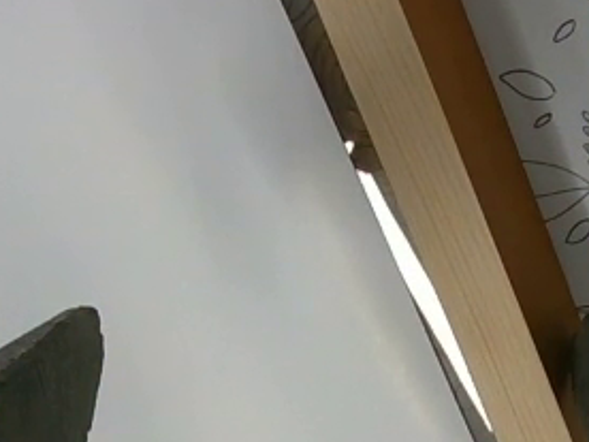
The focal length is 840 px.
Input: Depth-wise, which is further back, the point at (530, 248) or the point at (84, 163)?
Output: point at (84, 163)
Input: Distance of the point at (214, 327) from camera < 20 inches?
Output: Yes.
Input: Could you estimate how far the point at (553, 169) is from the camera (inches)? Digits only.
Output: 5.8
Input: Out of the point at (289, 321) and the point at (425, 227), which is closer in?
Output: point at (425, 227)
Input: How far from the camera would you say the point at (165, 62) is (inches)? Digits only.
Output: 7.4
